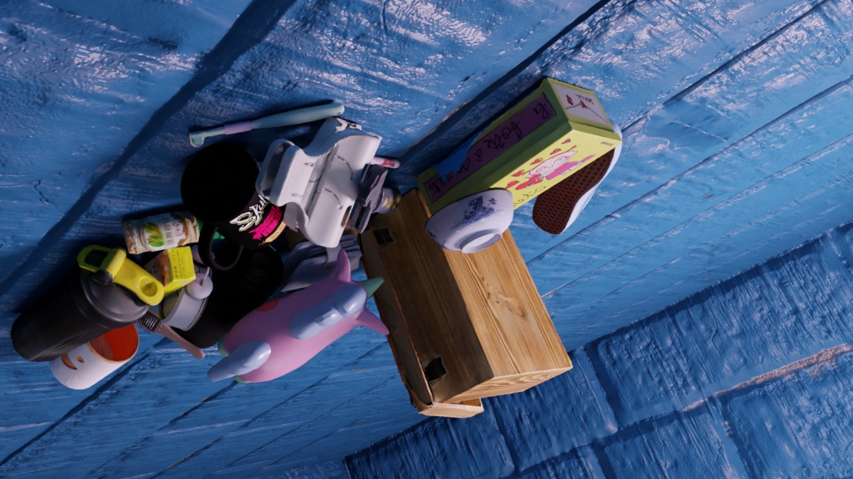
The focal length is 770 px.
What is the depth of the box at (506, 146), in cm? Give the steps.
Opposite edges: (428, 209), (599, 101)
Actual size parallel to the image plane ≈ 25.0 cm
Apparent size = √((599 − 428)² + (209 − 101)²) = 202 px
Distance from the camera = focal length × actual size ÷ apparent size = 770 × 25.0 ÷ 202 = 95.3 cm
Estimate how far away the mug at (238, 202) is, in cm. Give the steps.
Opposite edges: (202, 149), (256, 248)
Actual size parallel to the image plane ≈ 11.6 cm
Apparent size = √((256 − 202)² + (248 − 149)²) = 113 px
Distance from the camera = focal length × actual size ÷ apparent size = 770 × 11.6 ÷ 113 = 79.0 cm
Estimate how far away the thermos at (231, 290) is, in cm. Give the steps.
Opposite edges: (181, 336), (278, 253)
Actual size parallel to the image plane ≈ 16.9 cm
Apparent size = √((278 − 181)² + (336 − 253)²) = 128 px
Distance from the camera = focal length × actual size ÷ apparent size = 770 × 16.9 ÷ 128 = 101.7 cm
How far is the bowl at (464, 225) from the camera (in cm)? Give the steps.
Opposite edges: (428, 234), (512, 194)
Actual size parallel to the image plane ≈ 11.3 cm
Apparent size = √((512 − 428)² + (234 − 194)²) = 93 px
Distance from the camera = focal length × actual size ÷ apparent size = 770 × 11.3 ÷ 93 = 93.6 cm
